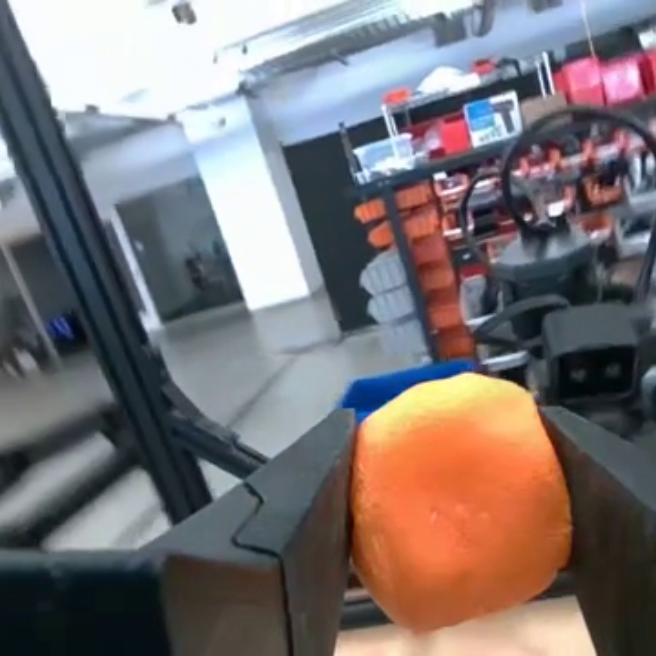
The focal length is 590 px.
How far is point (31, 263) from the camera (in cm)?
468.3
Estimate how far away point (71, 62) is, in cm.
409.3
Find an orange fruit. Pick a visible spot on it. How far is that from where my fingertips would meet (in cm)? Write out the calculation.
Where the fingertips would meet: at (446, 430), depth ≈ 10.9 cm
Orange fruit: at (456, 480), depth ≈ 8.9 cm
Forward = object depth − fingertip depth = 8.9 − 10.9 = -2.0 cm
Right of the fingertips ≈ 0.0 cm
Down from the fingertips ≈ 0.4 cm
Total distance = √(forward² + right² + down²) = √((-2.0)² + 0.0² + 0.4²) = 2.0 cm
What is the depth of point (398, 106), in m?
4.340
